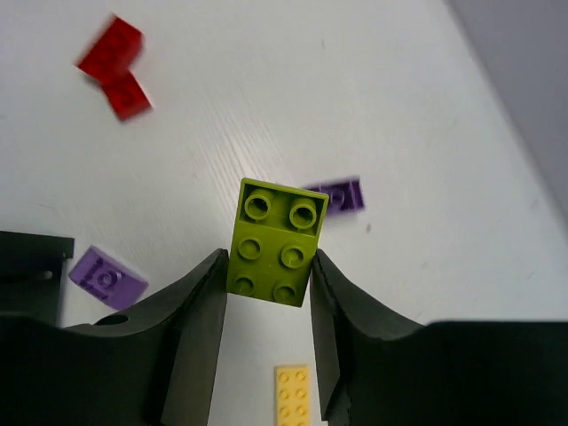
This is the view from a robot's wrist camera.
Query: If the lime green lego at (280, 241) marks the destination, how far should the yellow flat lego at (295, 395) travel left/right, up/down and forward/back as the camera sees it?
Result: 1.2cm left, 16.2cm up and 20.8cm back
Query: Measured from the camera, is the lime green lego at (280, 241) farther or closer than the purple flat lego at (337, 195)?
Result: Closer
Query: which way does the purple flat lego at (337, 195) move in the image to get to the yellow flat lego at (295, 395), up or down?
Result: Down
